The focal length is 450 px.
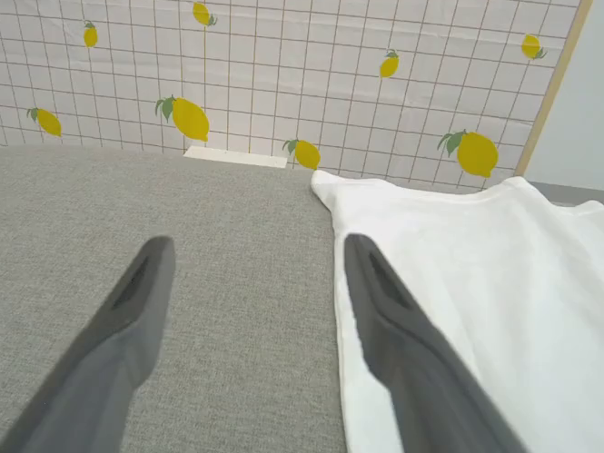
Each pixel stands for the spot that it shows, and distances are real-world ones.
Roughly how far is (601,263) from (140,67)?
858mm

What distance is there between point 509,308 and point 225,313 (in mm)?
176

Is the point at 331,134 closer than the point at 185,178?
No

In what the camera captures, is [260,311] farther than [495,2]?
No

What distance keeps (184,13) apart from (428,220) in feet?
2.274

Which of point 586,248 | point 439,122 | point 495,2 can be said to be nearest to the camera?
point 586,248

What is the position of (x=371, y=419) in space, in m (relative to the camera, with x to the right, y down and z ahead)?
(0.032, 0.091, 0.217)

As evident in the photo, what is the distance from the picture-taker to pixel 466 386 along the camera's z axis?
3.36 inches

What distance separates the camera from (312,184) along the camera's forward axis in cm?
41.4

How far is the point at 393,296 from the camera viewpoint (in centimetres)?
11.0

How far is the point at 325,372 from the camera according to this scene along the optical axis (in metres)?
0.238

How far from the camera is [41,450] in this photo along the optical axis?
2.24 inches

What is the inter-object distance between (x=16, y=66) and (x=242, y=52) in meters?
0.515

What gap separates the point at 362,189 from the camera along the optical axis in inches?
16.02

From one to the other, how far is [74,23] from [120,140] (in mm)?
261

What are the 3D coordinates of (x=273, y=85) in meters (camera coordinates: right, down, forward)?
(-0.059, -0.287, 0.904)

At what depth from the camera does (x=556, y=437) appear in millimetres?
224

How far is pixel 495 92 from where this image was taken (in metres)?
0.887

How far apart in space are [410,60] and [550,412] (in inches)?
29.58

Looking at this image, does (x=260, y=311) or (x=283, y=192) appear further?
(x=283, y=192)

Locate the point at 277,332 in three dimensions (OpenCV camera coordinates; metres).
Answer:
(-0.015, 0.060, 0.255)

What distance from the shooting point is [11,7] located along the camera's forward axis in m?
0.840

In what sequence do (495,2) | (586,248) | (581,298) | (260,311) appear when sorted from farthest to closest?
(495,2) → (586,248) → (581,298) → (260,311)
